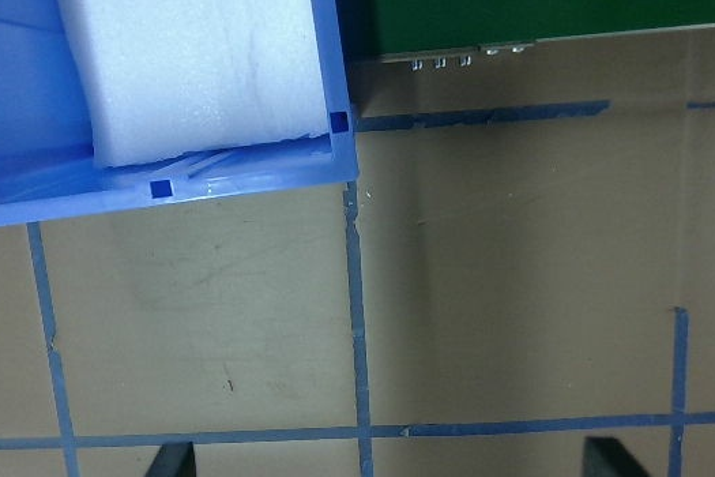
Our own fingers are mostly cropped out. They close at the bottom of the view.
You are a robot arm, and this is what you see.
- alignment move for the blue bin @ (x=18, y=102), in cm?
= left by 19.5; up by 10.6
- find the forward offset of the blue bin @ (x=18, y=102) from the fingertips along the approach axis
[cm] Leave out the unit.
= 21.3
